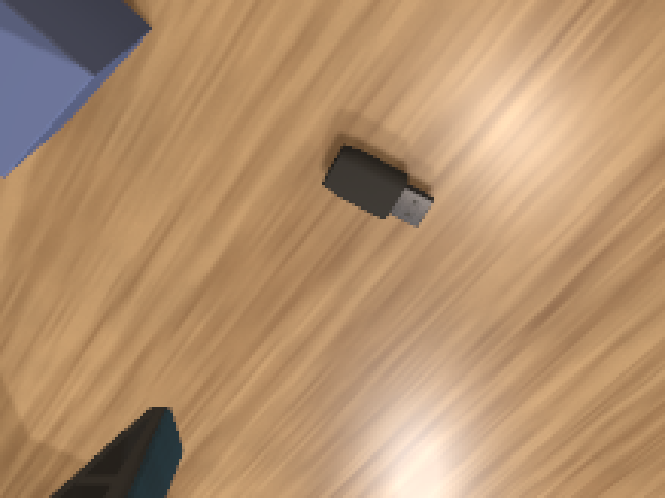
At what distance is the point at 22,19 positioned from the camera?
0.632 feet

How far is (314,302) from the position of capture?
28.8 centimetres

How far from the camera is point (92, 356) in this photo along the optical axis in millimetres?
318

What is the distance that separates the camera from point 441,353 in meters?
0.295

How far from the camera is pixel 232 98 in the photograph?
24.5 centimetres

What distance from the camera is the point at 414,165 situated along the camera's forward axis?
24.9cm

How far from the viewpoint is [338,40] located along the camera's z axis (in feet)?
0.752

